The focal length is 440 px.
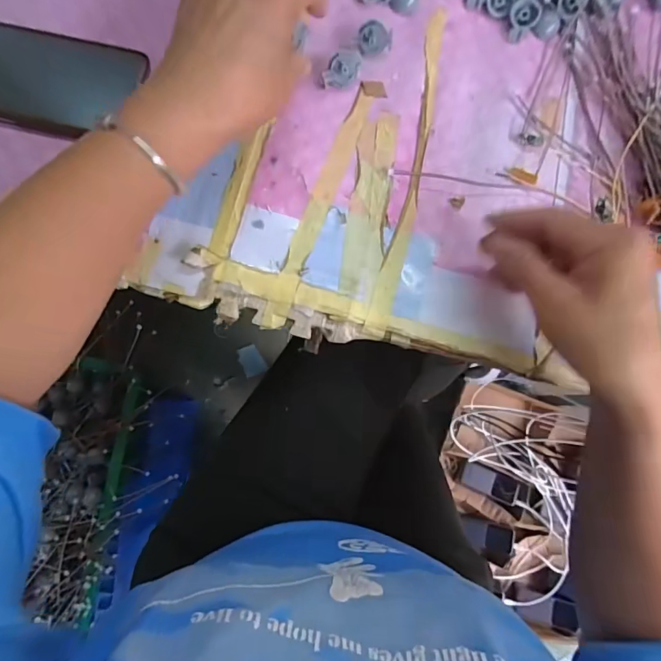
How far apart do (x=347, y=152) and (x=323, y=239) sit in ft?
0.24

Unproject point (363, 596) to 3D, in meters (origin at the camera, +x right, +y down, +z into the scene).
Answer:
(0.020, 0.160, 0.265)

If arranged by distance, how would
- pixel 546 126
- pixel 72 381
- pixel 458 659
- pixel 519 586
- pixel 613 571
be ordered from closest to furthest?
1. pixel 458 659
2. pixel 613 571
3. pixel 546 126
4. pixel 72 381
5. pixel 519 586

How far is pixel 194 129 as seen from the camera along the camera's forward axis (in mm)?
260

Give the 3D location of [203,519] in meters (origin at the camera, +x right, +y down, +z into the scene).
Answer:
(-0.121, 0.180, 0.420)

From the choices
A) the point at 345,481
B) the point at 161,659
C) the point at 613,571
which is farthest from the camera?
the point at 345,481

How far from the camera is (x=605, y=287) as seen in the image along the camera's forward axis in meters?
0.25

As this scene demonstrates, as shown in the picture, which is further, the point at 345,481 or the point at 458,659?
the point at 345,481

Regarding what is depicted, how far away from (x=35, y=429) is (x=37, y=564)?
438mm

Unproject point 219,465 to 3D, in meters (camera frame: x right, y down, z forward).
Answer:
(-0.110, 0.134, 0.438)

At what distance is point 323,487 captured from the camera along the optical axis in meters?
0.44

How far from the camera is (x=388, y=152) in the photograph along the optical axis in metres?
0.35

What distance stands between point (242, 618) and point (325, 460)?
226 mm

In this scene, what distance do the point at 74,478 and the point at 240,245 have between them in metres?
0.46

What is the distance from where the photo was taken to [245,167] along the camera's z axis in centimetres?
34.5

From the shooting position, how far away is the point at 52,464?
1.892 ft

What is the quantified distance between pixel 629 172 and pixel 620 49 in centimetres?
11.2

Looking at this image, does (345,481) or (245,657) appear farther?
(345,481)

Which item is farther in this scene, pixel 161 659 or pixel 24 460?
pixel 24 460

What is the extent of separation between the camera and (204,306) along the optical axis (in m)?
0.33

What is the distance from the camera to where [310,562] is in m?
0.30

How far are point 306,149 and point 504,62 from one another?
0.20 meters

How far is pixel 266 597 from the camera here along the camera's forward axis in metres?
0.25
